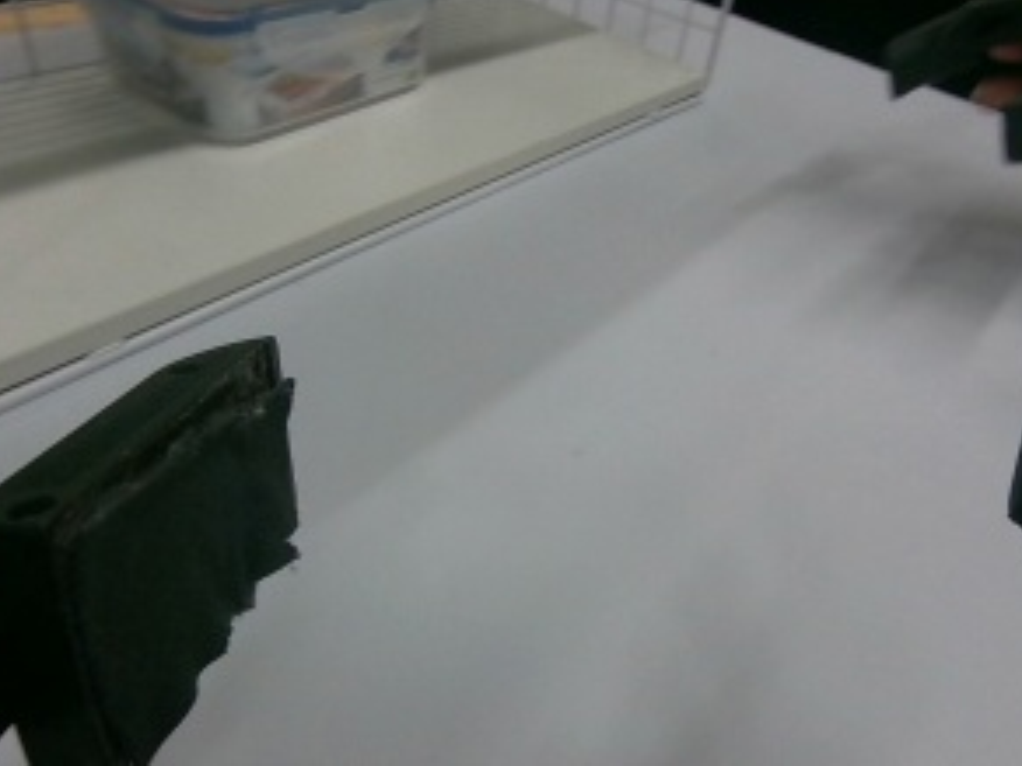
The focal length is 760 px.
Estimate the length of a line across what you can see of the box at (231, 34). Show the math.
Physical span ≈ 12.8 cm
Edges: (96, 34), (428, 34)
Apparent span = 428 − 96 = 332 px
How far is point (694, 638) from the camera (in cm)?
17.9
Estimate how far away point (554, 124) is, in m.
0.350
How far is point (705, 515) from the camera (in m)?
0.208
